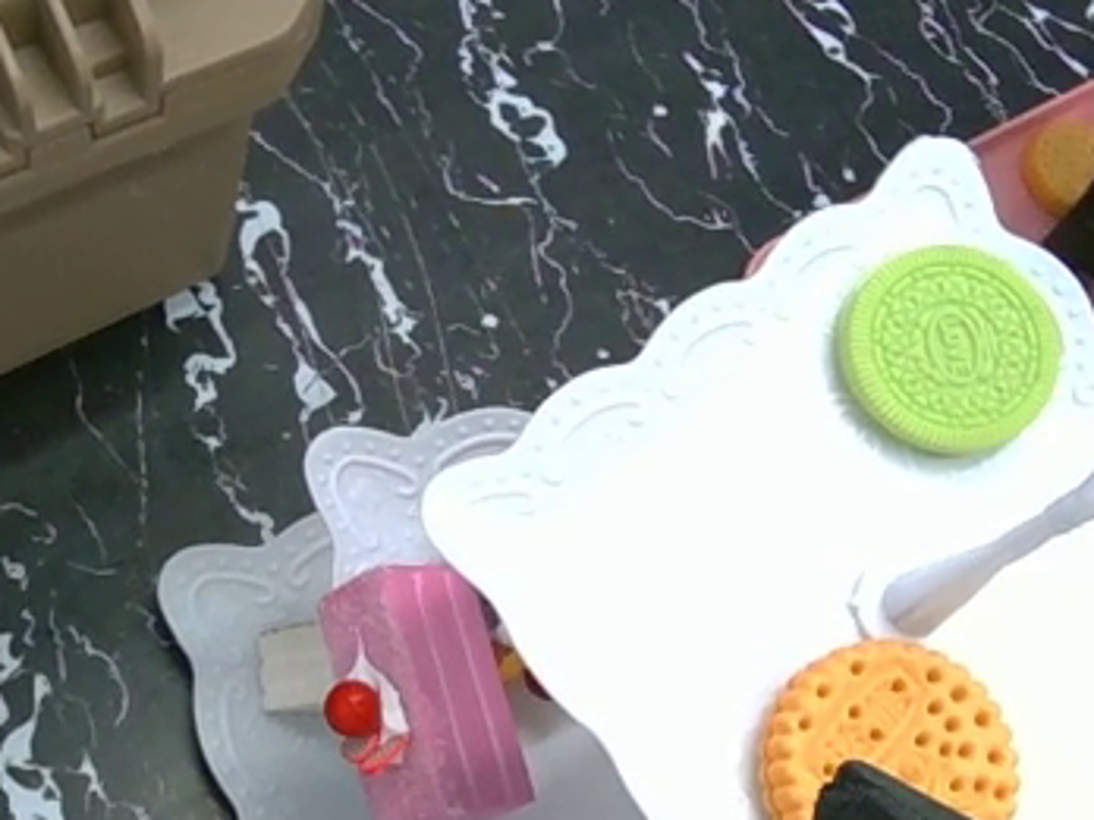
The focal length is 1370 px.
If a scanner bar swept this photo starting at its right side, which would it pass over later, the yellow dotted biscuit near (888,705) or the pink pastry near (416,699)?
The pink pastry.
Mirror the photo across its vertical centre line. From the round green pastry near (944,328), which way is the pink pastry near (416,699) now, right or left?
Right.
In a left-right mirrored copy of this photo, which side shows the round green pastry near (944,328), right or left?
Left.
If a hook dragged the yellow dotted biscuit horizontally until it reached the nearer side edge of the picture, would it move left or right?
Right.
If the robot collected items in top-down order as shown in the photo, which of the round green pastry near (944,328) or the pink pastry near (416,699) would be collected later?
The pink pastry.
